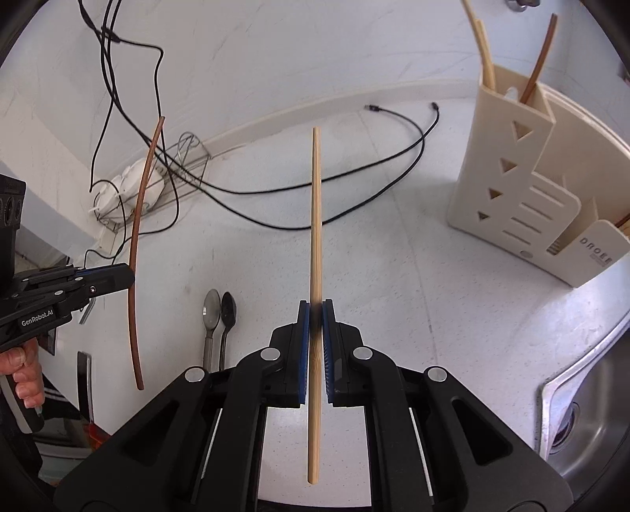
> Depth of the surface at x=455, y=329 from the viewer?
A) 43.0 centimeters B) 19.8 centimeters
B
> Depth of the surface at x=281, y=427 from the viewer?
A) 19.9 centimeters B) 66.2 centimeters C) 36.3 centimeters
A
> Depth of the surface at x=341, y=382 from the viewer?
A) 7.0 centimeters B) 2.6 centimeters C) 4.2 centimeters
A
> Depth of the surface at x=228, y=187 from the viewer?
A) 139.5 centimeters B) 37.7 centimeters C) 72.5 centimeters D) 19.6 centimeters
B
> Depth of the surface at x=422, y=311 from the viewer?
A) 9.1 centimeters B) 21.6 centimeters C) 14.0 centimeters
B
